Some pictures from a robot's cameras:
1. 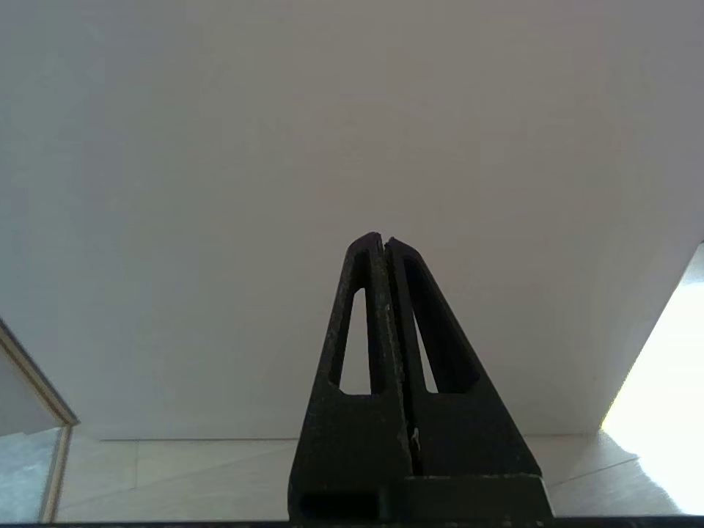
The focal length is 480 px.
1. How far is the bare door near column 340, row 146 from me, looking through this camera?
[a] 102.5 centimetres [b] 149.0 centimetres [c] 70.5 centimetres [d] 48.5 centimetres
d
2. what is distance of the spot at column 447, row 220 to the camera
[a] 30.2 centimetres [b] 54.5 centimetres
b
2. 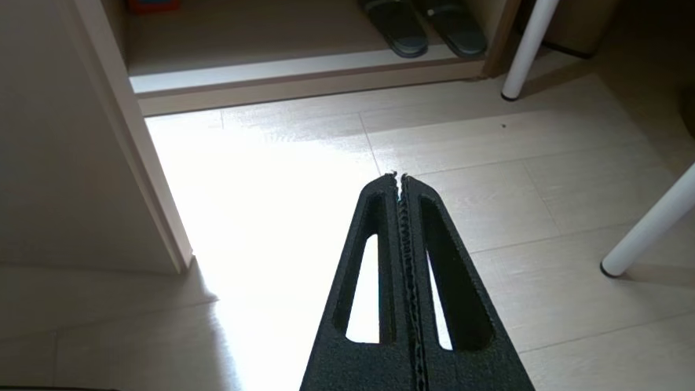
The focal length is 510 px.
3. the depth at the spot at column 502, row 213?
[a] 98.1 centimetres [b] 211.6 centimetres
a
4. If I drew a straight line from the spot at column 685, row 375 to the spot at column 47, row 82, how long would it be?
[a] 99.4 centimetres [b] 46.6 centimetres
a
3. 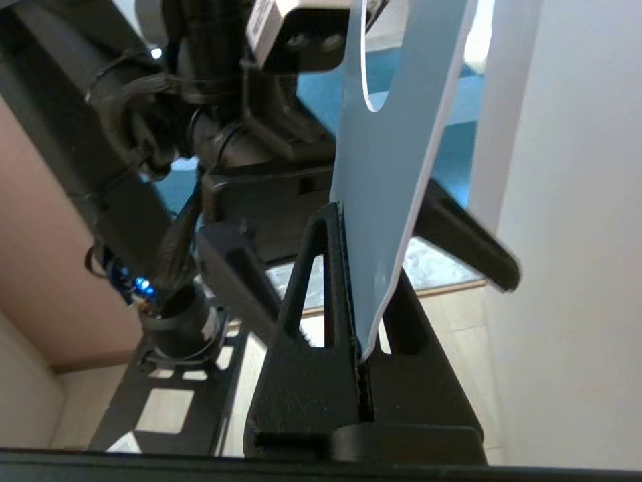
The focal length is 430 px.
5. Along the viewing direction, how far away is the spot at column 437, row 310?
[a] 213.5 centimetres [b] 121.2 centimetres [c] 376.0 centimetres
b
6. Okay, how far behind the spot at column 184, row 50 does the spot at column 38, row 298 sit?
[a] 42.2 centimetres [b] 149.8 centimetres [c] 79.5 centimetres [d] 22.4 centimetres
c
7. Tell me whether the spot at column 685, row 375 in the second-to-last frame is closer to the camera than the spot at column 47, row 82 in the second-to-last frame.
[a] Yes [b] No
b
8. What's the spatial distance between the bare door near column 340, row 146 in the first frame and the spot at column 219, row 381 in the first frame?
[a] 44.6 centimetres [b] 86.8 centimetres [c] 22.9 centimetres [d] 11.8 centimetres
a
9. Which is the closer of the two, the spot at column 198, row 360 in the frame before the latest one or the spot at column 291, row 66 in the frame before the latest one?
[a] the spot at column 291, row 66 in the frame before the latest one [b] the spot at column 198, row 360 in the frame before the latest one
b
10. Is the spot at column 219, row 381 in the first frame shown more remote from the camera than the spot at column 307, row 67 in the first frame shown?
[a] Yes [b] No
a
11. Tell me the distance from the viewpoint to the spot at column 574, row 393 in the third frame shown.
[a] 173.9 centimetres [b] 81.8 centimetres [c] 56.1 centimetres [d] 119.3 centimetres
c
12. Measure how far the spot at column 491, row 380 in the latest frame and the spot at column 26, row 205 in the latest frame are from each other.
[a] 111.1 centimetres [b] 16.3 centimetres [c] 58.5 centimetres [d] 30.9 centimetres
a
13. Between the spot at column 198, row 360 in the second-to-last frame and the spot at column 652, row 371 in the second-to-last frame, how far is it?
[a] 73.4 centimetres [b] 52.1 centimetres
a
